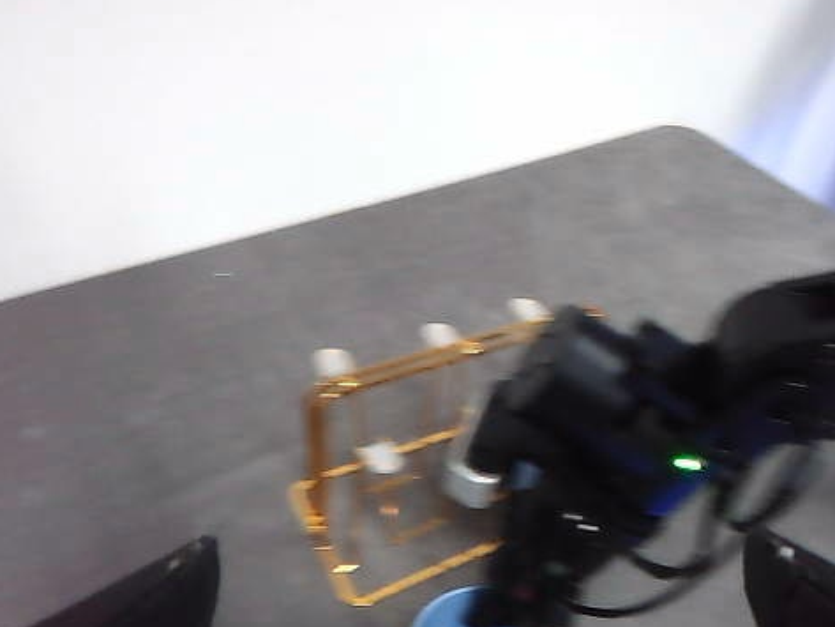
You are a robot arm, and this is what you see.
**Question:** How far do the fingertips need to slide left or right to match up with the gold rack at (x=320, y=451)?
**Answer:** left by 0.112 meters

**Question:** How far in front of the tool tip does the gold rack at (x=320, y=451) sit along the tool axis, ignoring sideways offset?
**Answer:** roughly 0.390 meters

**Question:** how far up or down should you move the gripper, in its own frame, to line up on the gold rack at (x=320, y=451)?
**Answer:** down by 0.157 meters

